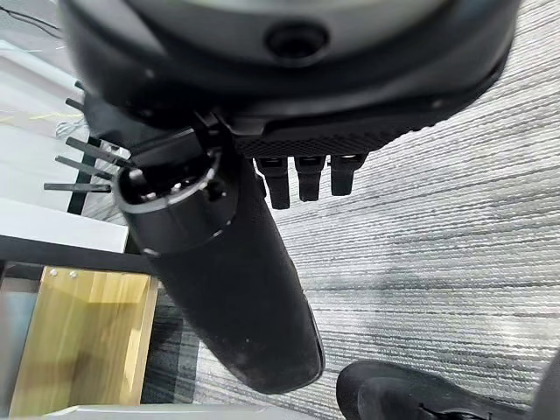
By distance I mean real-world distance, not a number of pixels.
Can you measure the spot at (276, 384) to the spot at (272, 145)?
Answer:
roughly 8.4 cm
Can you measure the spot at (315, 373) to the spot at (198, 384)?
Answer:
roughly 47.8 cm
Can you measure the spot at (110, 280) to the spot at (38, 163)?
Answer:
roughly 83.9 cm
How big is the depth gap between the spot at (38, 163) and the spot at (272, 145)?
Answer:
roughly 95.0 cm
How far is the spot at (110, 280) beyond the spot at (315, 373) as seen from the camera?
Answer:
roughly 41.6 cm
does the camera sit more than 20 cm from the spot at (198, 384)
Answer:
yes
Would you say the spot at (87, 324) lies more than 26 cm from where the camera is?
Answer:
yes
